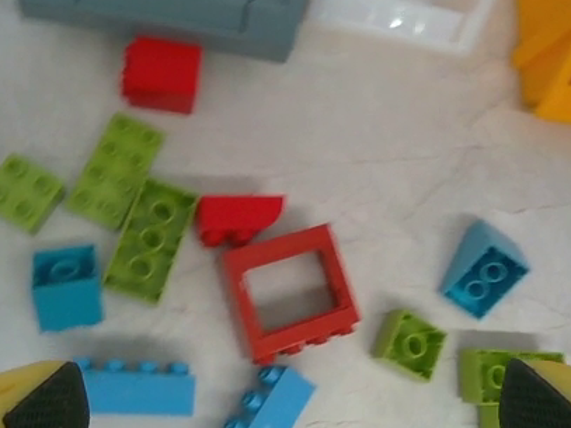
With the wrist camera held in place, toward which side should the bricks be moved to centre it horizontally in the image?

right

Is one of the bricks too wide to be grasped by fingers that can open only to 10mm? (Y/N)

Y

